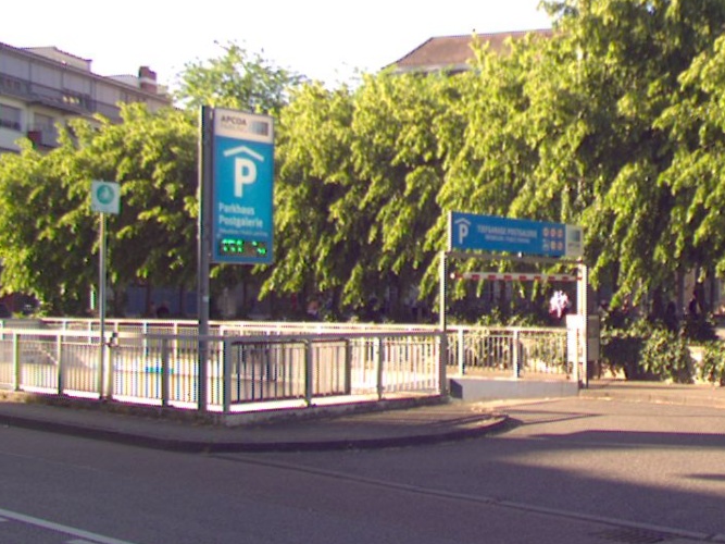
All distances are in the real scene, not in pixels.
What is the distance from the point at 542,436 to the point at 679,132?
720 cm

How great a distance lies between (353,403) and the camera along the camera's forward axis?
1743cm

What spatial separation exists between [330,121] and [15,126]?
169 ft

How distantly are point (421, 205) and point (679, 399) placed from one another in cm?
1036

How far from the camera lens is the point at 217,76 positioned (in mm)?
53534

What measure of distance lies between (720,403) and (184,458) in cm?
875

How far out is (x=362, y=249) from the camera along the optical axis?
28.2 m

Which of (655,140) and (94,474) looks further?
(655,140)

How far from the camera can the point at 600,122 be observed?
19.2 metres

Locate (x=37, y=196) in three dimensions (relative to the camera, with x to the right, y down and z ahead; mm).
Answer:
(-10212, -2347, 36017)

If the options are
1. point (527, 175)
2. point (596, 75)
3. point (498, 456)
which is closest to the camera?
point (498, 456)

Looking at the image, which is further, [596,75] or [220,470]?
[596,75]

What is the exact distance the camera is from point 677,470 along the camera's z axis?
10251mm

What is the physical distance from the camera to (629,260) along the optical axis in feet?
63.7

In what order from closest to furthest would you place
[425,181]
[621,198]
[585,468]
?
[585,468] → [621,198] → [425,181]

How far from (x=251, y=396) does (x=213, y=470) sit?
277 cm

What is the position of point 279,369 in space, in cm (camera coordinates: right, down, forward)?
(-102, 123, 1422)

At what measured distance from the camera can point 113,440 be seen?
13.4 m

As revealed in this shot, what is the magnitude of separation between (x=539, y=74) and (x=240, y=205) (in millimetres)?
9485

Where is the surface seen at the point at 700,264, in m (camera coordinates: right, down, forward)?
(6.50, -0.14, 20.23)

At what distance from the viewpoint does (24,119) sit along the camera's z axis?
77.0 metres

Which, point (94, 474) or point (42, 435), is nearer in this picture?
point (94, 474)

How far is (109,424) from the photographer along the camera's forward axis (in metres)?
14.4
